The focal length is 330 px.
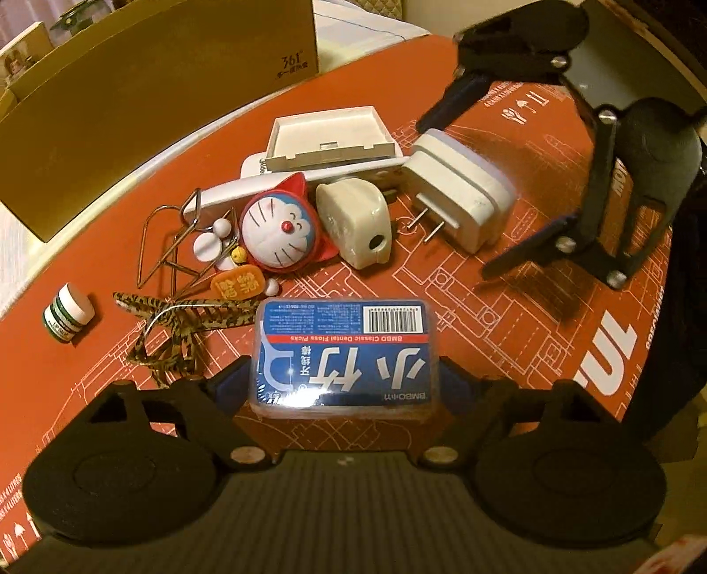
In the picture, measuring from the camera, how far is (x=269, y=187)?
0.18m

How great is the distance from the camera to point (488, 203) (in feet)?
0.48

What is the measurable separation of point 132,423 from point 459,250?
0.627ft

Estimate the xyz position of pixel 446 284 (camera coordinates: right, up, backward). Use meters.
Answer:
(0.059, -0.002, -0.188)

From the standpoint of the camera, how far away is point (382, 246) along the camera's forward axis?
0.560ft

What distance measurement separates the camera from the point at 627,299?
17.6 centimetres

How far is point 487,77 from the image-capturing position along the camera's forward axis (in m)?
0.15

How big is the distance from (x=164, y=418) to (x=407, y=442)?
4.51 inches

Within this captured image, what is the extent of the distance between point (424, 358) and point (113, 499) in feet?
0.40

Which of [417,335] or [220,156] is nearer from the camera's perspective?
[417,335]

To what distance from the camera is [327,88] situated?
0.962 feet

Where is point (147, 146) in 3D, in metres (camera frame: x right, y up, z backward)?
(-0.178, 0.121, -0.241)

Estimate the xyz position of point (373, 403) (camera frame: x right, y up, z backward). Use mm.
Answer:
(11, -49, -126)

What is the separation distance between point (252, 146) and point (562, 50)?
238mm

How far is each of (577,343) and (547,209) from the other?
106mm

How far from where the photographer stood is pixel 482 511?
43mm

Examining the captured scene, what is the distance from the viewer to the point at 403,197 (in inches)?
8.65

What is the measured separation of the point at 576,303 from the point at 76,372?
34.0 centimetres

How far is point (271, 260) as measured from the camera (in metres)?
0.17

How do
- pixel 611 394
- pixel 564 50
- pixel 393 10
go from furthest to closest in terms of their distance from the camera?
pixel 393 10, pixel 611 394, pixel 564 50

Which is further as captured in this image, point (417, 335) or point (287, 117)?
point (287, 117)

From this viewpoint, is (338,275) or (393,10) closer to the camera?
(338,275)

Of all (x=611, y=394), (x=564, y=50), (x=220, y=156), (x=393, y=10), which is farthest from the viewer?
(x=393, y=10)
